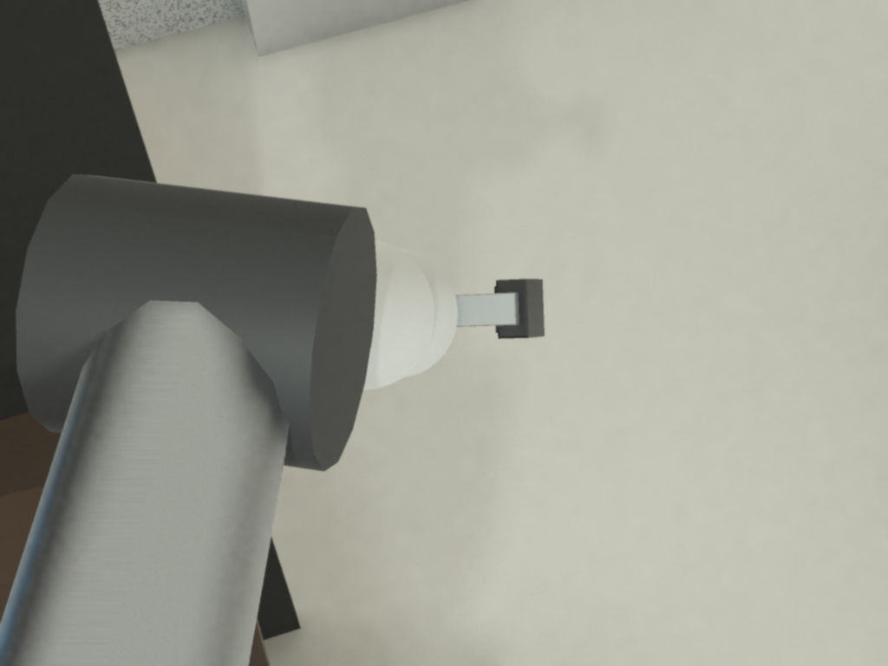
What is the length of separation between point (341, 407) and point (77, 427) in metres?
0.104

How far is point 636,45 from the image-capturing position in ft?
7.272

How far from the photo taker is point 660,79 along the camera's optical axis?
217.8cm

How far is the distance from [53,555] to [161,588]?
0.034 metres

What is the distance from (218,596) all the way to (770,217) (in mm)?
1689

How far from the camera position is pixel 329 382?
518 mm

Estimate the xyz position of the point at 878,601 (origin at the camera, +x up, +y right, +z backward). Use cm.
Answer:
(-29.6, 47.8, -172.2)

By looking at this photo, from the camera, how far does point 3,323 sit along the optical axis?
1175mm

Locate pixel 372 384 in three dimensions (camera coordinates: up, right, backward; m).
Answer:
(-0.021, -0.030, -0.646)

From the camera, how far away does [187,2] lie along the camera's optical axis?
2.236m

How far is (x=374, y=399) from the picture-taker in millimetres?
1908

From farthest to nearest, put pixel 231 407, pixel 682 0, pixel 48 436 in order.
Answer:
pixel 682 0, pixel 48 436, pixel 231 407

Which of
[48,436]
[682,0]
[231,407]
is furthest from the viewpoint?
[682,0]

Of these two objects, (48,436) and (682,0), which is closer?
(48,436)

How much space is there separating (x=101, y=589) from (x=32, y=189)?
707 mm

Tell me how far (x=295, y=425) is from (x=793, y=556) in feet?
4.434

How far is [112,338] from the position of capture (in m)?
0.493

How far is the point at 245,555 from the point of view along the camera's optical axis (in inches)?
17.61

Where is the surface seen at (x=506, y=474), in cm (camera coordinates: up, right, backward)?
(-16.7, 7.4, -183.8)

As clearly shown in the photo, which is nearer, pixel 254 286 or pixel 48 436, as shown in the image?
pixel 254 286

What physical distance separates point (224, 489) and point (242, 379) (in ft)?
0.144

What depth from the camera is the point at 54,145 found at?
3.433ft
